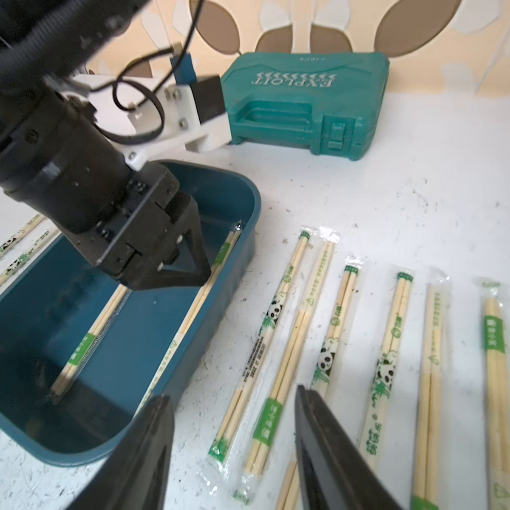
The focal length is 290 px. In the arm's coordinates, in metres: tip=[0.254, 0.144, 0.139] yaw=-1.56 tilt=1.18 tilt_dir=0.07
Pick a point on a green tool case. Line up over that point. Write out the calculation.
Green tool case: at (299, 100)
Going straight down, the gripper lands at: (258, 466)
Error right in the picture ≈ 0.083 m
Error up in the picture ≈ 0.363 m
Picture right, in the arm's axes = (cos(yaw), sin(yaw)) = (cos(-1.56), sin(-1.56)) = (0.011, -1.000)
Picture up, in the arm's axes = (-sin(yaw), cos(yaw)) = (1.000, 0.011)
Move = error right × picture right + error up × picture up = 0.083 × (0.011, -1.000) + 0.363 × (1.000, 0.011) = (0.364, -0.079) m
Target = tip + move = (0.254, 0.144) + (0.364, -0.079) = (0.618, 0.065) m
Distance to move = √(0.364² + (-0.079)²) = 0.372 m
Lined up already (within 0.02 m)? 0.372 ≥ 0.02, so no
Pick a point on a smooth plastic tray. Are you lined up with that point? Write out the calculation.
Smooth plastic tray: at (30, 330)
Going straight down, the gripper lands at: (258, 466)
Error right in the picture ≈ -0.199 m
Error up in the picture ≈ 0.094 m
Picture right, in the arm's axes = (cos(yaw), sin(yaw)) = (cos(-1.56), sin(-1.56)) = (0.011, -1.000)
Picture up, in the arm's axes = (-sin(yaw), cos(yaw)) = (1.000, 0.011)
Move = error right × picture right + error up × picture up = -0.199 × (0.011, -1.000) + 0.094 × (1.000, 0.011) = (0.092, 0.200) m
Target = tip + move = (0.254, 0.144) + (0.092, 0.200) = (0.346, 0.344) m
Distance to move = √(0.092² + 0.200²) = 0.220 m
Lined up (within 0.02 m)? 0.220 ≥ 0.02, so no
